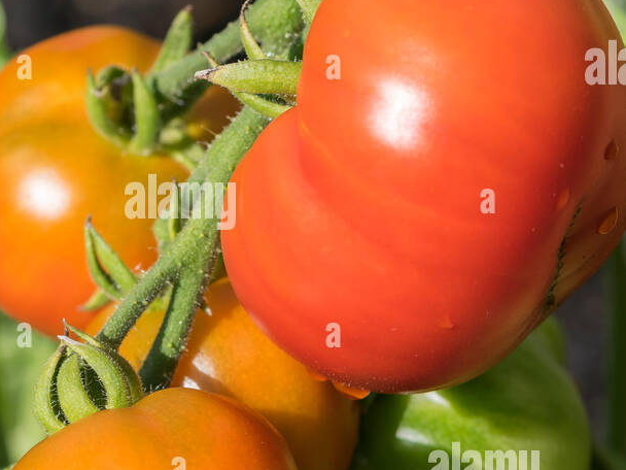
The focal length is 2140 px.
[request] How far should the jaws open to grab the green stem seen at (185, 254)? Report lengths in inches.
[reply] Something like 0.3 inches.
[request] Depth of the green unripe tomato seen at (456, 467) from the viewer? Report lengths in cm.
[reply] Maybe 42.1 centimetres.
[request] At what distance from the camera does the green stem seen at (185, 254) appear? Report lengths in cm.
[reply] Maybe 37.5 centimetres.
